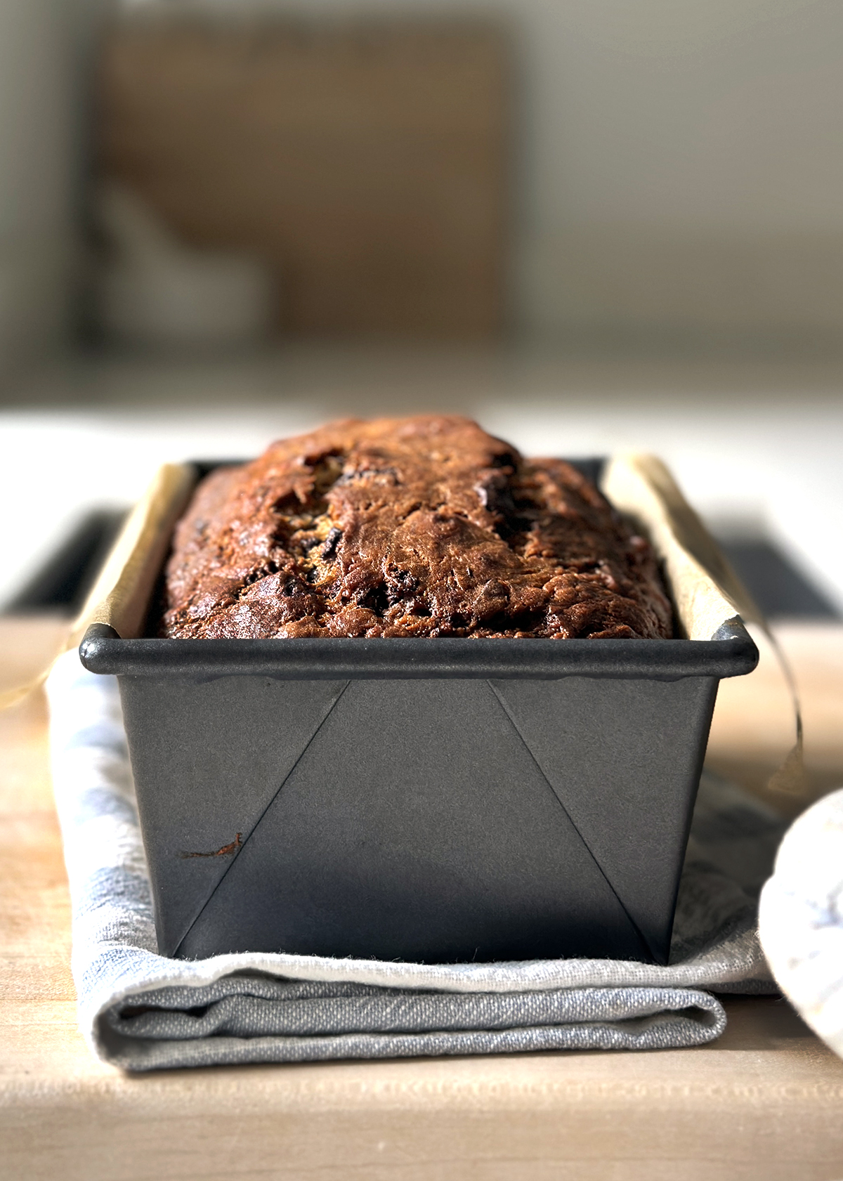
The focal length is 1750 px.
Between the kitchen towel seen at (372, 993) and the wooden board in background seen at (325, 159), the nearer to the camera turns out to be the kitchen towel.
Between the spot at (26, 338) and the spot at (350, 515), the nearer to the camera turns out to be the spot at (350, 515).
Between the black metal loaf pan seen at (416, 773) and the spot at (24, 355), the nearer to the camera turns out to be the black metal loaf pan seen at (416, 773).
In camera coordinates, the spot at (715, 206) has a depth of 110.1cm.
